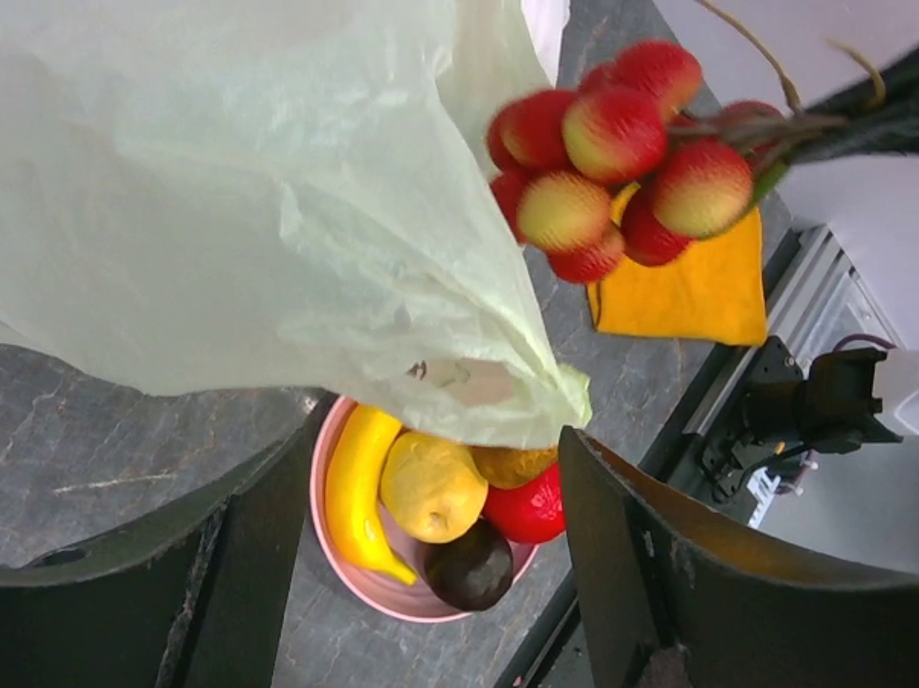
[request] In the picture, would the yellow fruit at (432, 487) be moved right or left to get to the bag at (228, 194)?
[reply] Left.
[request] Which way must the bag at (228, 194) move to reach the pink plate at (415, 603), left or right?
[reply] Right.
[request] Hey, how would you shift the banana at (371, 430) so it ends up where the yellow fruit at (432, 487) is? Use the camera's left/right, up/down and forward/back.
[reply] 4.2 cm right, 3.4 cm down, 2.5 cm back.
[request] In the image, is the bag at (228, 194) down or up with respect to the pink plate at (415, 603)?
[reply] Up.
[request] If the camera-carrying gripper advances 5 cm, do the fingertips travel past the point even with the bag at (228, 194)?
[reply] No.
